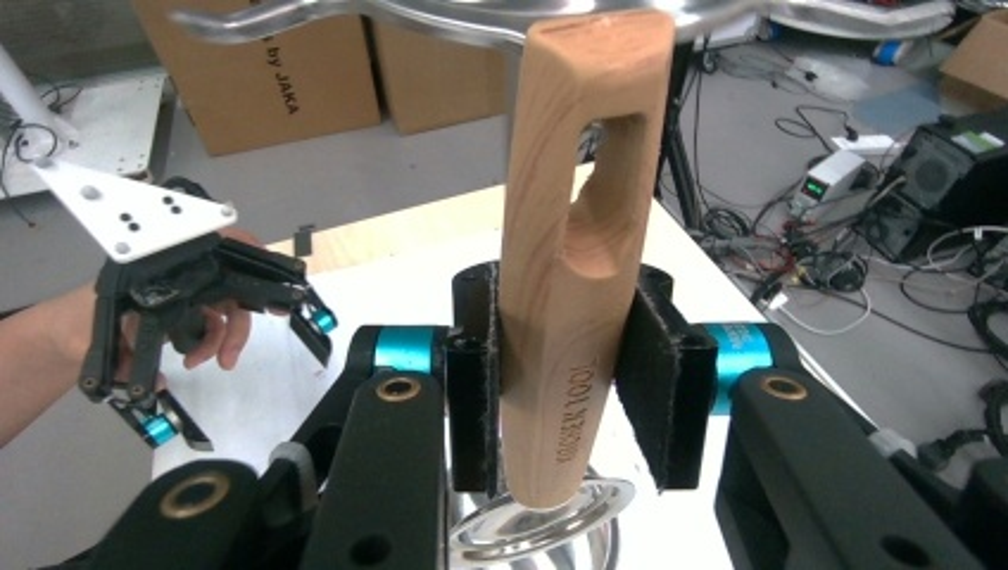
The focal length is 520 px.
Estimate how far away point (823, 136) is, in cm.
199.3
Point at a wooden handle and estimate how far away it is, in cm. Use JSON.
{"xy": [597, 60], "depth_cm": 6.4}
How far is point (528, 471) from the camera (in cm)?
12.3
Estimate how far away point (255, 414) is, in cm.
46.2
